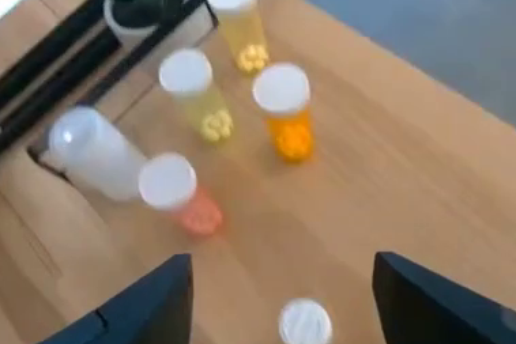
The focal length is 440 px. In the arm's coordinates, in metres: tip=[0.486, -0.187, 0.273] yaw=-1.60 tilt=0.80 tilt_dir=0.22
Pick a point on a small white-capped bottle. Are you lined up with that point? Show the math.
Small white-capped bottle: pixel (307, 327)
Spot straight below the gripper: (317, 309)
Gap right in the picture: about -0.005 m
Gap up in the picture: about -0.006 m
Picture right, in the arm's axes = (cos(yaw), sin(yaw)) = (cos(-1.60), sin(-1.60)) = (-0.029, -1.000)
Picture up, in the arm's axes = (-sin(yaw), cos(yaw)) = (1.000, -0.029)
Move = gap right * picture right + gap up * picture up = -0.005 * (-0.029, -1.000) + (-0.006) * (1.000, -0.029) = (-0.006, 0.005) m
New position = tip + move = (0.486, -0.187) + (-0.006, 0.005) = (0.480, -0.182) m
Distance to move = sqrt((-0.006)^2 + 0.005^2) = 0.008 m
Lined up (within 0.02 m)? 0.008 < 0.02, so yes
